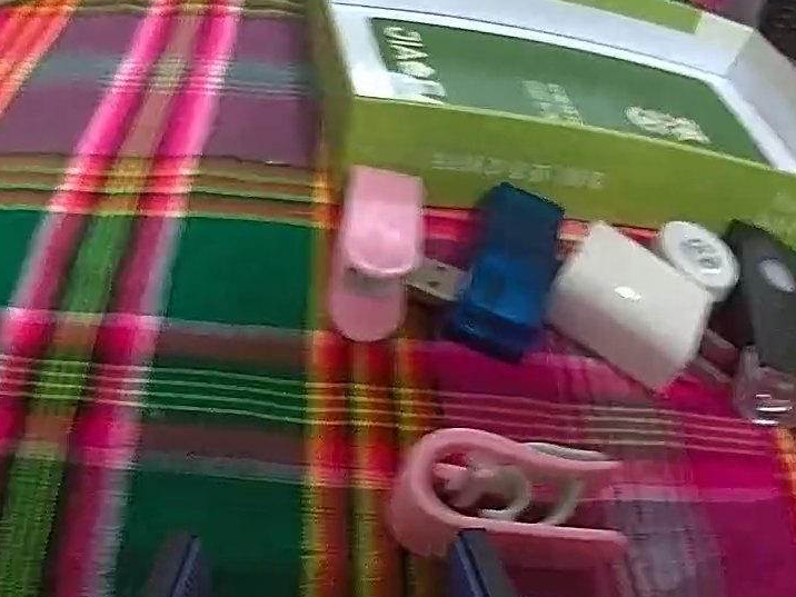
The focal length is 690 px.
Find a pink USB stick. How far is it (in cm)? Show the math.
Location: (377, 249)
Edge pixels: (332, 246), (417, 266)
Span in pixels = √((417 - 332)² + (266 - 246)²) = 87 px
Actual span ≈ 1.9 cm
Depth = focal length × actual span / span in pixels = 690 × 1.9 / 87 = 15.1 cm
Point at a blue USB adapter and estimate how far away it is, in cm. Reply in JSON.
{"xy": [505, 271], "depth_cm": 16.2}
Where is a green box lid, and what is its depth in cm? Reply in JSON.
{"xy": [560, 105], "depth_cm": 24.4}
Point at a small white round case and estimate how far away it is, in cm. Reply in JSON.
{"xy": [699, 255], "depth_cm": 17.5}
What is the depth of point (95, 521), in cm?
12.8
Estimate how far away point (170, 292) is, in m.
0.165
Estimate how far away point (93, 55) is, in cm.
23.2
